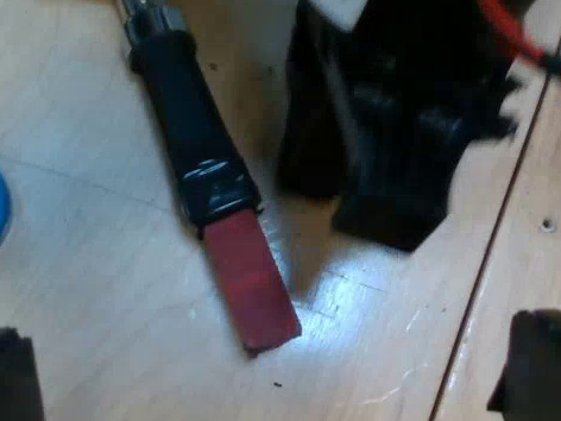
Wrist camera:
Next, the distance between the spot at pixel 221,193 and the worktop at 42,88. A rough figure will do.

Best guess: 9 centimeters.

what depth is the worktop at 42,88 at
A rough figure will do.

Roughly 28 centimeters.

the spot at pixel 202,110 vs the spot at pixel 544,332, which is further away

Farther: the spot at pixel 202,110

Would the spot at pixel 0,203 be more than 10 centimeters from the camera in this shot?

yes

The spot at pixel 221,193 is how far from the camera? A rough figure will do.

24 centimeters from the camera.

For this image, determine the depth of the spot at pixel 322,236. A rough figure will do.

27 centimeters from the camera.

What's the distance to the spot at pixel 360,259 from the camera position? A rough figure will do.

About 27 centimeters.

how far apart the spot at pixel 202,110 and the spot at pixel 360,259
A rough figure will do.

They're about 8 centimeters apart.

